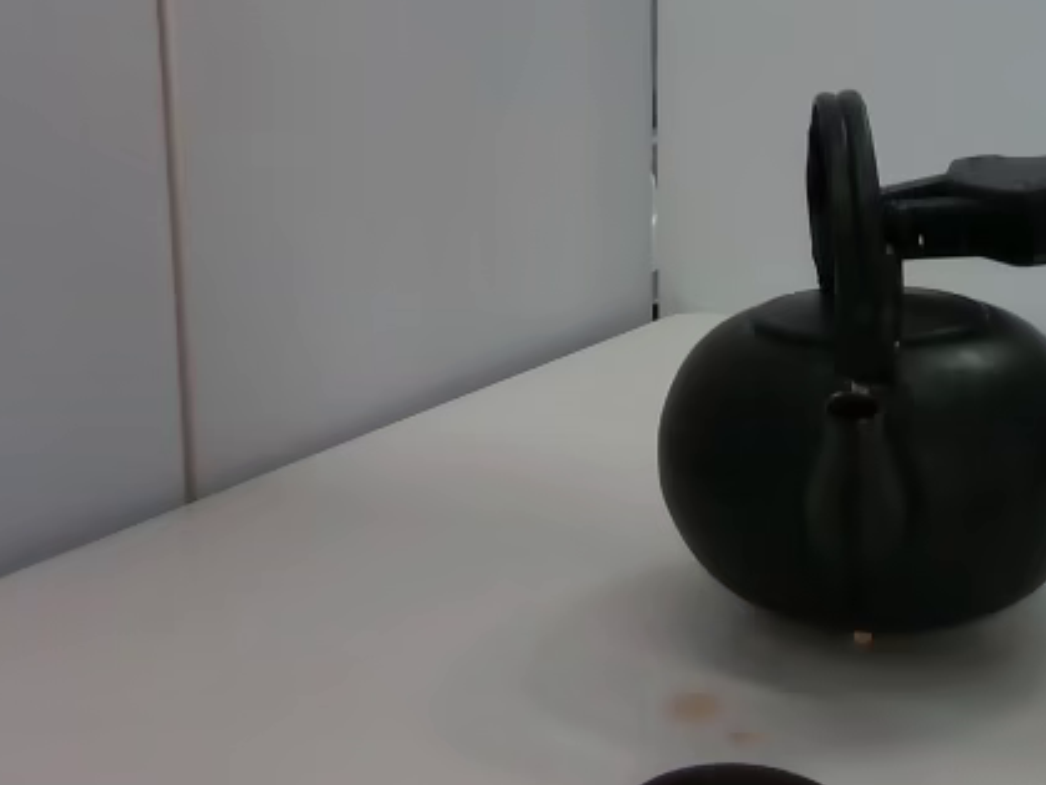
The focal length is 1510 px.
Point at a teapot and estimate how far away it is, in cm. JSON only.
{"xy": [880, 459], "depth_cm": 41.9}
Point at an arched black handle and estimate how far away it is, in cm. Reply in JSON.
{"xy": [860, 277], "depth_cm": 42.0}
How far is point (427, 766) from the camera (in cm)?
39.6
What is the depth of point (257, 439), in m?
0.642
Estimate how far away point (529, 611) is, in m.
0.493
